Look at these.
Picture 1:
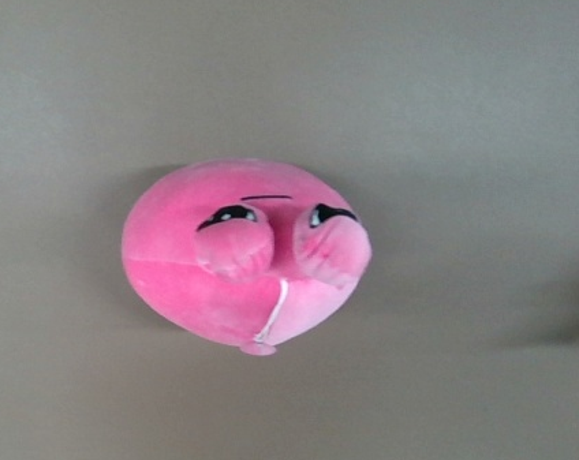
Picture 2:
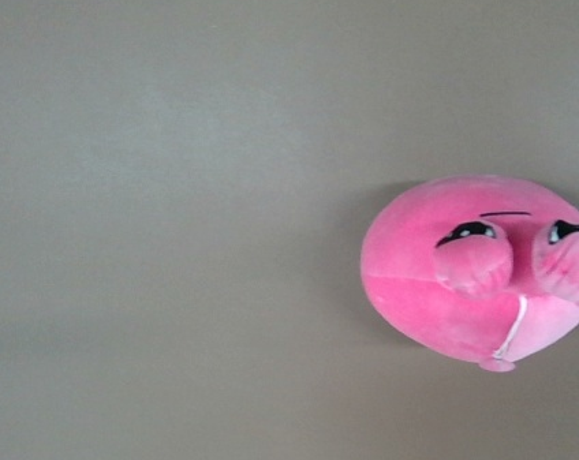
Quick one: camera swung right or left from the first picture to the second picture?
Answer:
Left.
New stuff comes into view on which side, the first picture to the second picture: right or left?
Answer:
Left.
